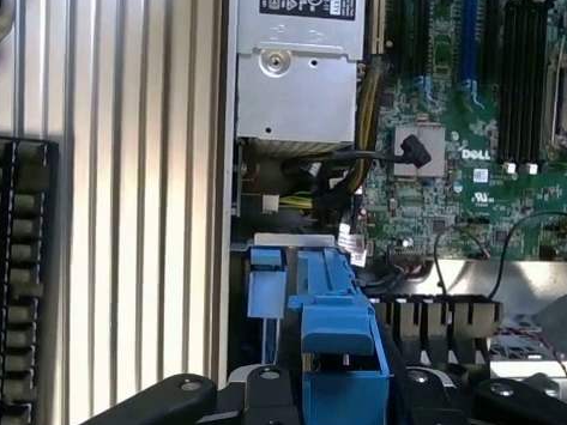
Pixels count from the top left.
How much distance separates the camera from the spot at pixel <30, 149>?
Approximately 372 millimeters

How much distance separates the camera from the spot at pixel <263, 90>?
Approximately 247 millimeters

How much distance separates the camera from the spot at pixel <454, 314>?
Approximately 339 millimeters

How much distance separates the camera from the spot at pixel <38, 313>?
Approximately 390 millimeters

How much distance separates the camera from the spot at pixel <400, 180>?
Approximately 404 millimeters

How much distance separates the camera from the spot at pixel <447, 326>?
Approximately 342 millimeters

